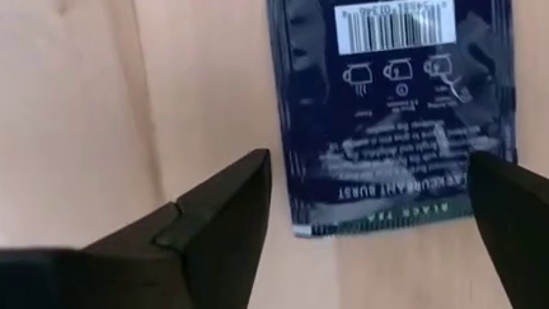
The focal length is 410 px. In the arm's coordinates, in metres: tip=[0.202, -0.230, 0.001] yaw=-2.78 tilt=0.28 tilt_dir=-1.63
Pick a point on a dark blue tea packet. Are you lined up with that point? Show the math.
Dark blue tea packet: pixel (389, 90)
Spot straight below the gripper: (370, 169)
Error right in the picture ~ 0.005 m
Error up in the picture ~ 0.021 m
Picture right, in the arm's axes = (cos(yaw), sin(yaw)) = (cos(-2.78), sin(-2.78)) = (-0.935, -0.354)
Picture up, in the arm's axes = (-sin(yaw), cos(yaw)) = (0.354, -0.935)
Move = error right * picture right + error up * picture up = 0.005 * (-0.935, -0.354) + 0.021 * (0.354, -0.935) = (0.003, -0.021) m
Target = tip + move = (0.202, -0.230) + (0.003, -0.021) = (0.205, -0.251) m
Length of the move = sqrt(0.003**2 + (-0.021)**2) = 0.021 m
Lined up (within 0.02 m)? 0.021 >= 0.02, so no
